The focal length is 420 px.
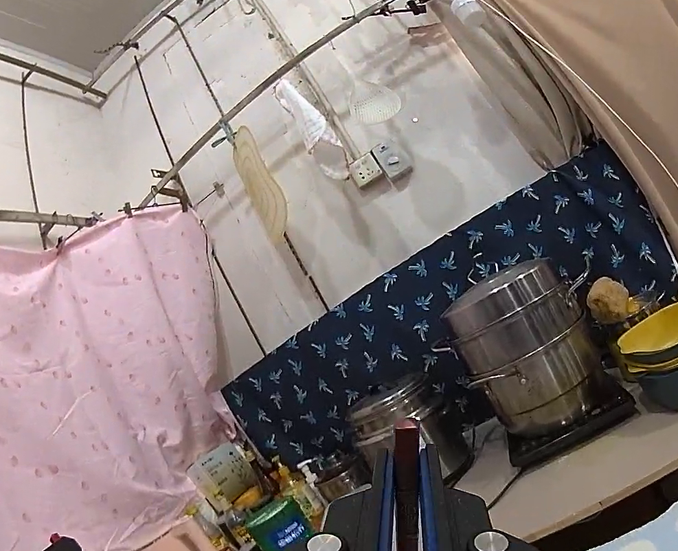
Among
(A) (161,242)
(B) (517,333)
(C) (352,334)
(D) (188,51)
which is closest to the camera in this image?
(B) (517,333)

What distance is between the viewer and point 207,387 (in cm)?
133.6

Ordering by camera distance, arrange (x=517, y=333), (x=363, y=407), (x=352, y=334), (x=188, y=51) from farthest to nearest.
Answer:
(x=188, y=51), (x=352, y=334), (x=363, y=407), (x=517, y=333)

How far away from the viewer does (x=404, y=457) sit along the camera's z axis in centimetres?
10.1

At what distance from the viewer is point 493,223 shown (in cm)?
109.2

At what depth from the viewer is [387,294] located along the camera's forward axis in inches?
46.65

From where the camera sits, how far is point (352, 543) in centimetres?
7.4

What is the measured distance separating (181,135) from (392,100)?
91.8 cm

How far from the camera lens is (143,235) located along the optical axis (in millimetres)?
1318

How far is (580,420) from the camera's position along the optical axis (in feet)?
2.253

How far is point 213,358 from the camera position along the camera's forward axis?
1.394 m

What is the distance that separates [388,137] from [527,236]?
1.789 ft

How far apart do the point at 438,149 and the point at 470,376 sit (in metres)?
0.753

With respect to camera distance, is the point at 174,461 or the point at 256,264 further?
the point at 256,264

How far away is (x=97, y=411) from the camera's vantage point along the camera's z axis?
93.8 cm

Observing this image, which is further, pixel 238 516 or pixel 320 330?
pixel 320 330

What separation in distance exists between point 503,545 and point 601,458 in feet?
2.335

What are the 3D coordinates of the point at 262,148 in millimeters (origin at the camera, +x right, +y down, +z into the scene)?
(-280, -457, 1469)

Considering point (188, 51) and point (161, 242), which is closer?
point (161, 242)

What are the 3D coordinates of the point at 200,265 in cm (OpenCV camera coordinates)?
(-49.1, -4.9, 146.5)

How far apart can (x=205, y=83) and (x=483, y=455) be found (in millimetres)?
1663

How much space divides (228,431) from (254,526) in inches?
26.14

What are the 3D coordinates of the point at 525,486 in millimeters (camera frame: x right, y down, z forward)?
(337, 382, 656)
